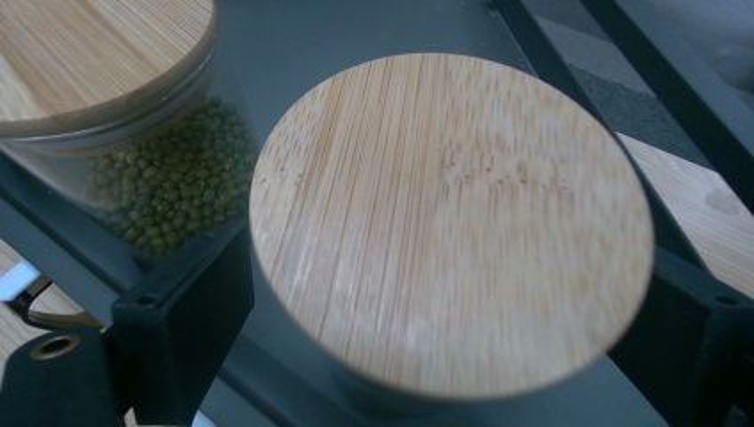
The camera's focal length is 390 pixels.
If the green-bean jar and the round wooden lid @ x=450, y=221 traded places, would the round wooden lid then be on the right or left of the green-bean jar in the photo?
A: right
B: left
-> B
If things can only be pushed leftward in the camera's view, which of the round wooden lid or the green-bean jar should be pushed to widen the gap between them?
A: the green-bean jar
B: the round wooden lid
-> A
